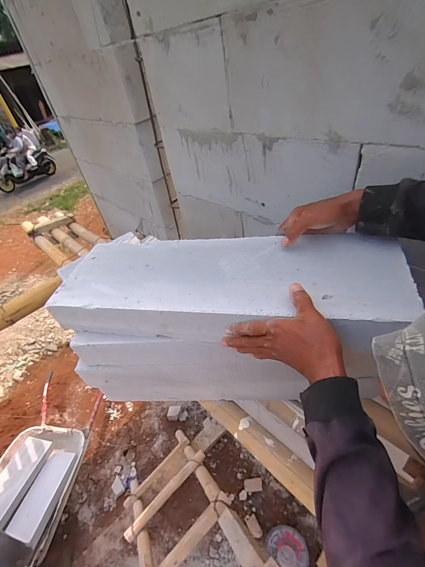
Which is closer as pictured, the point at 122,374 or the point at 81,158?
the point at 122,374

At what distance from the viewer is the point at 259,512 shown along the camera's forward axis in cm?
195.1

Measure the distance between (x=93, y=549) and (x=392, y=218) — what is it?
2.525 meters

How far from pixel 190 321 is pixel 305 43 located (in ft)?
1.565

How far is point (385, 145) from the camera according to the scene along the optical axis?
46.8 centimetres

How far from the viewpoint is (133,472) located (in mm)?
2174

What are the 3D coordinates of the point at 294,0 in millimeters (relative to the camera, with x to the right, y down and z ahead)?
(121, -421, 439)

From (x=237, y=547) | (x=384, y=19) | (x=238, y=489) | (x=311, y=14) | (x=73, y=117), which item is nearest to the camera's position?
(x=384, y=19)

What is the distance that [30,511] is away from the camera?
163.3 cm

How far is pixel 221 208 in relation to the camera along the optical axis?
0.848 m

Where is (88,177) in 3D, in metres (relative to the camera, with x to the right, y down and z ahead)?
(-0.682, -0.578, 1.540)

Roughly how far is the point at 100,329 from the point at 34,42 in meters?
1.307

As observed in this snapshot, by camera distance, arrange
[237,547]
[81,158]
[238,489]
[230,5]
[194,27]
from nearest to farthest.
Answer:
[230,5], [194,27], [237,547], [81,158], [238,489]

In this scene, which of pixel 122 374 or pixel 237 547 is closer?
pixel 122 374

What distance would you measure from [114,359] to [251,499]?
2.093m

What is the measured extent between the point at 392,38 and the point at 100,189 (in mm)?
1417

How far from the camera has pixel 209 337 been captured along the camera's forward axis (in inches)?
18.36

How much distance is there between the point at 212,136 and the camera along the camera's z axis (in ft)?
2.342

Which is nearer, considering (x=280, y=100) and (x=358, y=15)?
(x=358, y=15)

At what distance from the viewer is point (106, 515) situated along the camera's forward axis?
6.348 ft

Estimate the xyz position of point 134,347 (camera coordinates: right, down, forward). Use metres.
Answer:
(-0.146, 0.120, 0.512)

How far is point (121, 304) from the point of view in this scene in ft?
1.541

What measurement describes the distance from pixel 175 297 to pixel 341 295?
9.73 inches
